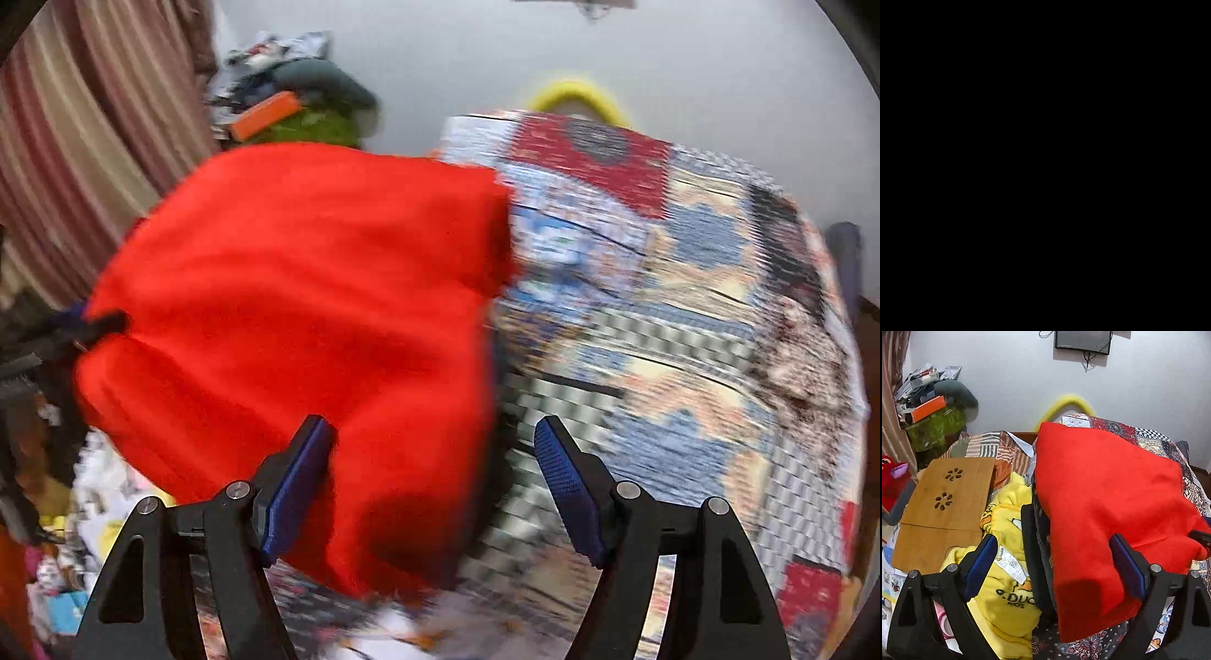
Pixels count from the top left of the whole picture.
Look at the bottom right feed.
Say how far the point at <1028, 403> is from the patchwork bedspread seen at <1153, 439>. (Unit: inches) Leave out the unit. 41.2
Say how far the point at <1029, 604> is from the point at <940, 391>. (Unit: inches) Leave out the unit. 51.9
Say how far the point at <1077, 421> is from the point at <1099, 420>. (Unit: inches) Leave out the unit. 4.4
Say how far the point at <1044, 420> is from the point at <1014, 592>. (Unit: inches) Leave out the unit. 53.2
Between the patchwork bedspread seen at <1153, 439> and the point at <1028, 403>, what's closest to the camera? patchwork bedspread seen at <1153, 439>
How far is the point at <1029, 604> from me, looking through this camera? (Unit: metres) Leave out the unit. 0.236
